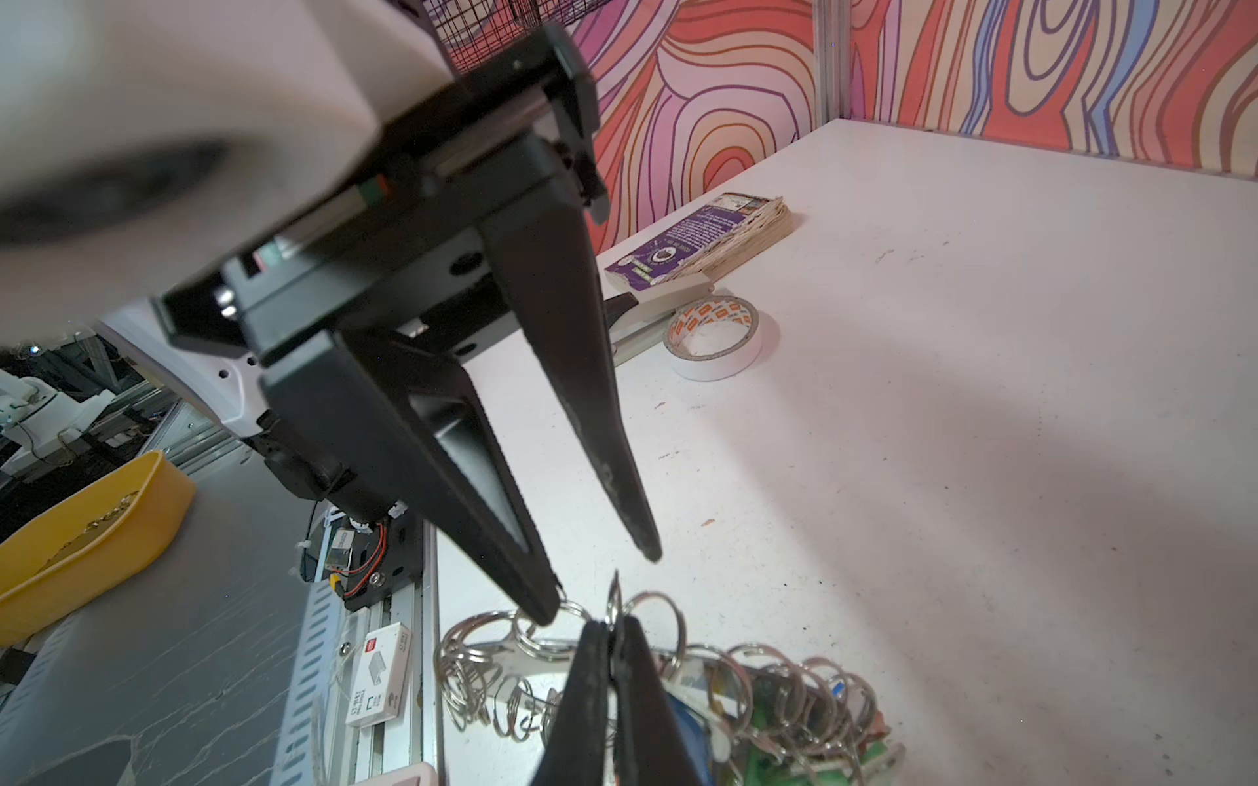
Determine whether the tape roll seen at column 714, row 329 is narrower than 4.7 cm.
Nope
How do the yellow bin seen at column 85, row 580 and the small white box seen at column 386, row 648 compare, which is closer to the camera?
small white box
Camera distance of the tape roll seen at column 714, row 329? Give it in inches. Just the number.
16.8
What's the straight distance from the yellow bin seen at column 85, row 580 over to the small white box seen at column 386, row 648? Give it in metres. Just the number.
0.458
